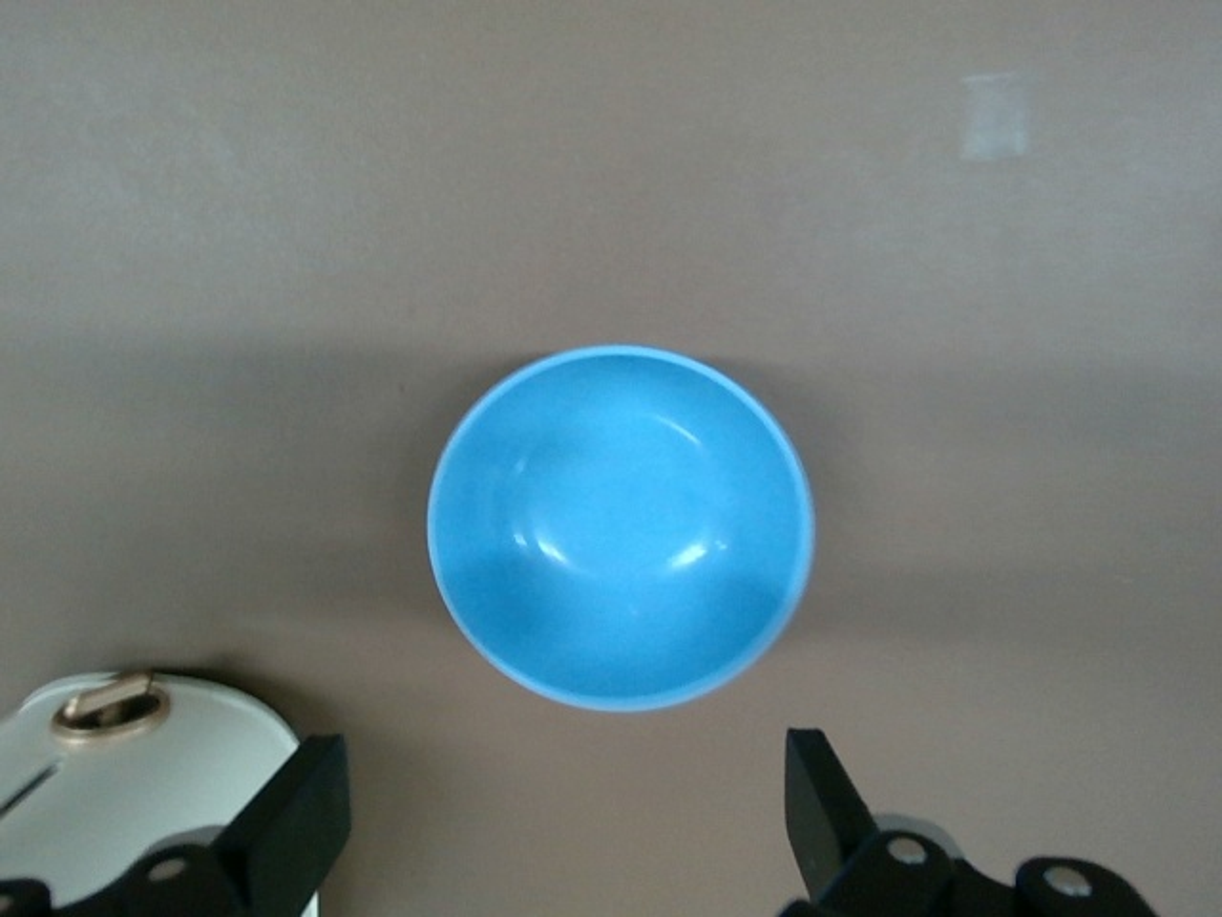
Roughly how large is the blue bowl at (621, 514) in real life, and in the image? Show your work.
Real span ~ 13.5 cm
Edge pixels: (428, 528), (812, 528)
Span in pixels = 812 - 428 = 384 px
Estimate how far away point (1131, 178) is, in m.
0.280
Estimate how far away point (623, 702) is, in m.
0.275
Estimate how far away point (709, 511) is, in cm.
29.9
